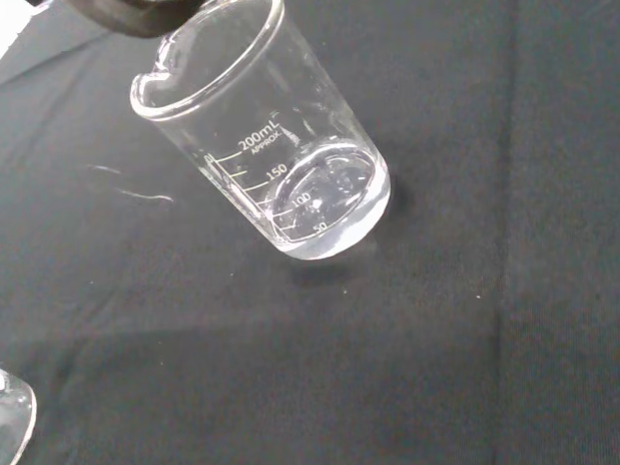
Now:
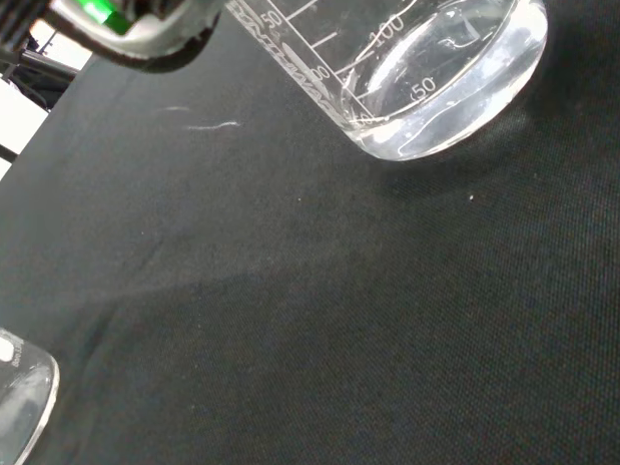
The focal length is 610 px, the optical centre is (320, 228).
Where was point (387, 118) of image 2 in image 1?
[297, 240]
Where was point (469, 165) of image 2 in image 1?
[344, 270]
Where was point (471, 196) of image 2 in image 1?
[345, 291]
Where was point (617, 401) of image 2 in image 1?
[410, 411]
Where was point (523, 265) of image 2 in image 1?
[372, 337]
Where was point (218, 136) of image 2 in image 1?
[154, 207]
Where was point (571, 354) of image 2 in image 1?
[392, 388]
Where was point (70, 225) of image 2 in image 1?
[8, 265]
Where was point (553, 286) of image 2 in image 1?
[386, 351]
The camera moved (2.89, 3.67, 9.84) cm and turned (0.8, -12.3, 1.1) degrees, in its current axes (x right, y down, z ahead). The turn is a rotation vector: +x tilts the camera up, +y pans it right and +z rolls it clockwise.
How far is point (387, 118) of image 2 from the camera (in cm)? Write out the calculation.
Same point in image 1: (297, 240)
Lens distortion: small
Without the rotation = (297, 240) rotated by (-0.8, 12.3, -1.1) degrees = (429, 248)
Shift in y = 248 − 118 = 130 px
Pixels from centre = 248 − 228 = 20 px
Depth = (focal length × move down − pixels from centre × move ahead) ÷ shift = (610 × 3.67 − 20 × 9.84) ÷ 130 = (2238.7 − 196.8) ÷ 130 = 2041.9 ÷ 130 = 15.7 cm
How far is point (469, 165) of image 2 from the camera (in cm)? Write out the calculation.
Same point in image 1: (344, 270)
Lens distortion: small
Without the rotation = (344, 270) rotated by (-0.8, 12.3, -1.1) degrees = (479, 278)
Shift in y = 278 − 165 = 113 px
Pixels from centre = 278 − 228 = 50 px
Depth = (focal length × move down − pixels from centre × move ahead) ÷ shift = (610 × 3.67 − 50 × 9.84) ÷ 113 = (2238.7 − 492) ÷ 113 = 1746.7 ÷ 113 = 15.5 cm
